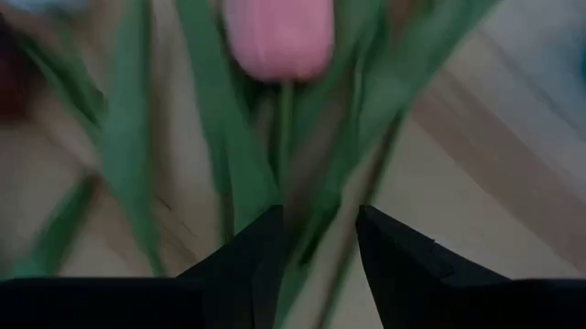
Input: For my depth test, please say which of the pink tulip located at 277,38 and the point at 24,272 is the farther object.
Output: The point at 24,272
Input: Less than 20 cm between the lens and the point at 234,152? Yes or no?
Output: Yes
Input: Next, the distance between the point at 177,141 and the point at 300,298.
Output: Roughly 8.7 cm
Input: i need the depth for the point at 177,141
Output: Roughly 12.8 cm
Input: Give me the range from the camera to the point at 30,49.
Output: Roughly 12.2 cm
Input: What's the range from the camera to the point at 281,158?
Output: Roughly 12.0 cm
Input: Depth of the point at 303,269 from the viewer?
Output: Roughly 12.7 cm
